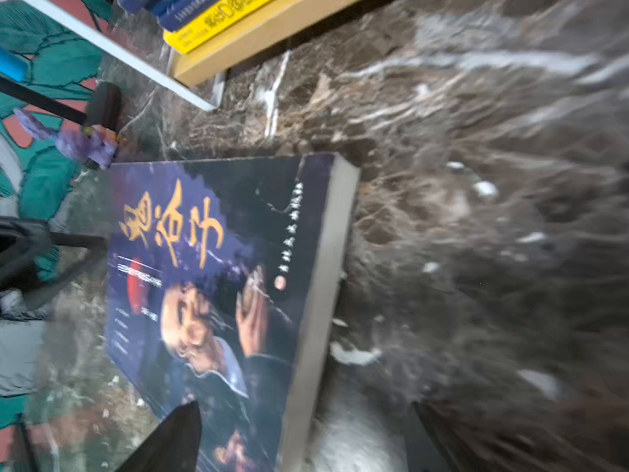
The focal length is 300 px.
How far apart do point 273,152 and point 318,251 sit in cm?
8.0

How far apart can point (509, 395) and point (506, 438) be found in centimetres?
1.1

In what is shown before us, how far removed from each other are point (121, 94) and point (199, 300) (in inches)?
14.27

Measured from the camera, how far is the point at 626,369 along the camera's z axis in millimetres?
73

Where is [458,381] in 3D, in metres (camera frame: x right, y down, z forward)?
(0.045, 0.043, 0.092)

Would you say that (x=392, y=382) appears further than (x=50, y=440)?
No

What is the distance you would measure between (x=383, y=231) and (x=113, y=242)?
0.226 metres

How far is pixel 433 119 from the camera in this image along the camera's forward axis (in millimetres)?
115

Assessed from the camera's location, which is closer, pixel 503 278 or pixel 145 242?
pixel 503 278

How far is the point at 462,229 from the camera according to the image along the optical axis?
10.1cm

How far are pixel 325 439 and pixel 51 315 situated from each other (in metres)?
0.515

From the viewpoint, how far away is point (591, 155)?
0.280 feet

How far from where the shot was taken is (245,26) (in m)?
0.141

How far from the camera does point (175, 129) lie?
0.260 m

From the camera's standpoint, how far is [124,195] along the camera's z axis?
0.736 feet

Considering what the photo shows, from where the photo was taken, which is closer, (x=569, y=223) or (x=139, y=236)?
(x=569, y=223)

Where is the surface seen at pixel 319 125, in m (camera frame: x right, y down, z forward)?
(0.002, -0.051, 0.151)

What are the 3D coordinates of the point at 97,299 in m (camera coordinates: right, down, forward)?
(-0.239, 0.066, 0.310)

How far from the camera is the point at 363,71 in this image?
0.459 feet

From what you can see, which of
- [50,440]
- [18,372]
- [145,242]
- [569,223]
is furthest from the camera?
[18,372]

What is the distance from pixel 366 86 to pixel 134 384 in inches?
8.96

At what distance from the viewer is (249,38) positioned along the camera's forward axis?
144 millimetres

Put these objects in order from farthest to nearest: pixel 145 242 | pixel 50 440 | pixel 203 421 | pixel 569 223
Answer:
pixel 50 440 → pixel 145 242 → pixel 203 421 → pixel 569 223
